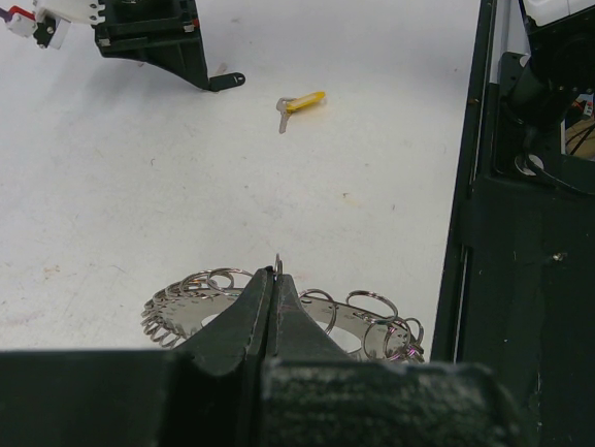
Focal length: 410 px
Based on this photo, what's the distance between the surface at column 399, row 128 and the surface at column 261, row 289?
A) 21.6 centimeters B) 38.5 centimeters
B
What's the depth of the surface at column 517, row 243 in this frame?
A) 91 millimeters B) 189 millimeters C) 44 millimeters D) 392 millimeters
D
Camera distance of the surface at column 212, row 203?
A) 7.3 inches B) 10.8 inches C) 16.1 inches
C
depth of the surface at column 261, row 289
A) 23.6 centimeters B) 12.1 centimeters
B
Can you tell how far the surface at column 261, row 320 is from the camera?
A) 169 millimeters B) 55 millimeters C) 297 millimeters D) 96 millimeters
D
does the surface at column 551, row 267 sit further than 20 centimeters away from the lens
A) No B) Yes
B
